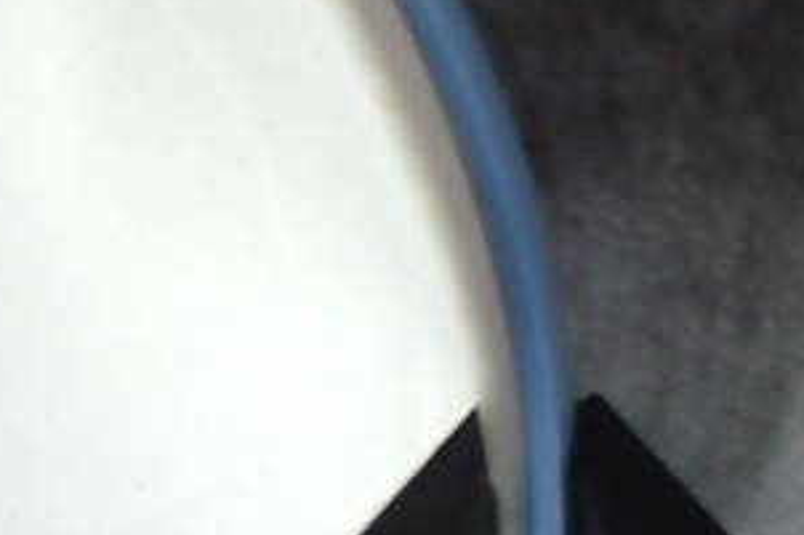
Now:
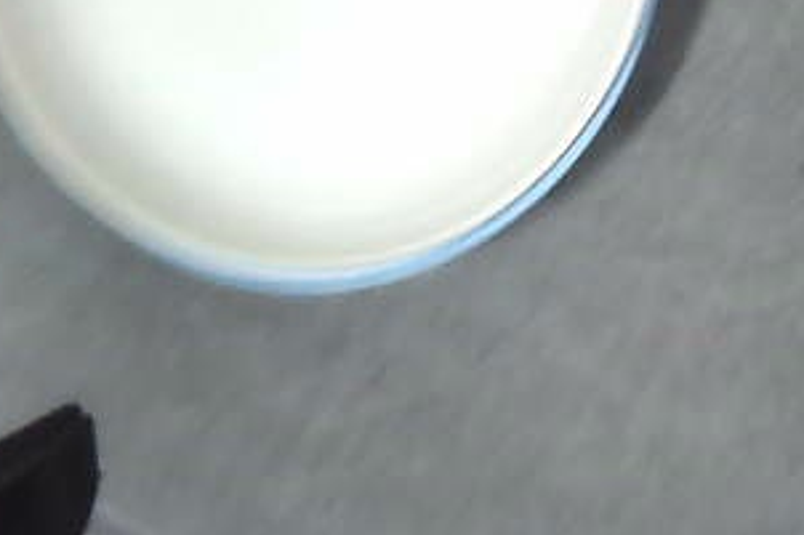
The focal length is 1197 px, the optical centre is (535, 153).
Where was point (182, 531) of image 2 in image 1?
out of view
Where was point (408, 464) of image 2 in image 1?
out of view
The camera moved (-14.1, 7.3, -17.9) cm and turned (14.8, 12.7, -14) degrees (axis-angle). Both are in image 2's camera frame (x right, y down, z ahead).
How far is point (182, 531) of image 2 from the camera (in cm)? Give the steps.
Same point in image 1: out of view, so can't triangulate
Depth by eye ≈ 36.2 cm
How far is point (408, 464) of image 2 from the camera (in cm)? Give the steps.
Same point in image 1: out of view, so can't triangulate
Depth by eye ≈ 34.7 cm
